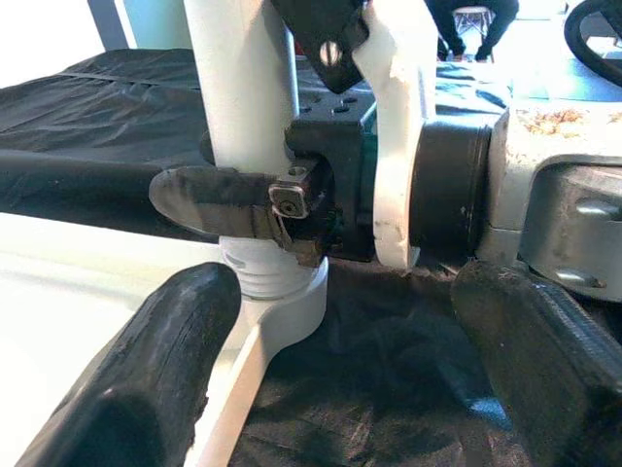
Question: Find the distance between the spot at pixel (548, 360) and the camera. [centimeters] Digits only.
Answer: 6.6

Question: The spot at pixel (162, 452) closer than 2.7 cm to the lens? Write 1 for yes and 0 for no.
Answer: 0

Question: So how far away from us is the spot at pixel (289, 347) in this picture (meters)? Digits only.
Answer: 0.190

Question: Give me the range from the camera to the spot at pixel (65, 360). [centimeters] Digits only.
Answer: 18.0

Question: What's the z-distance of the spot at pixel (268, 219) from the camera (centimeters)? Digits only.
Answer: 13.3

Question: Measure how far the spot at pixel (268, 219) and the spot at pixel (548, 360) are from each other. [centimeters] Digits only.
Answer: 9.1

